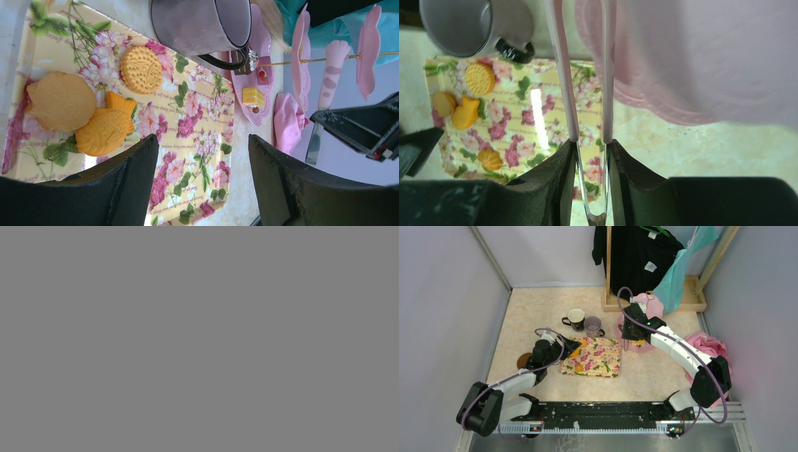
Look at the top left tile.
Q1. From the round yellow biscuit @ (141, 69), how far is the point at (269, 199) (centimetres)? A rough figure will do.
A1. 16 centimetres

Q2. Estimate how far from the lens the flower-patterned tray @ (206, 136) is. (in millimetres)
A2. 318 millimetres

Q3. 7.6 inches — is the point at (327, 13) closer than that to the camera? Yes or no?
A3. no

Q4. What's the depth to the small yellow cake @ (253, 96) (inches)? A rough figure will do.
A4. 16 inches

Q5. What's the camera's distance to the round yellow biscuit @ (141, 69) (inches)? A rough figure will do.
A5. 8 inches

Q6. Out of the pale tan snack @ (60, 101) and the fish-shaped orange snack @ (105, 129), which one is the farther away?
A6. the fish-shaped orange snack

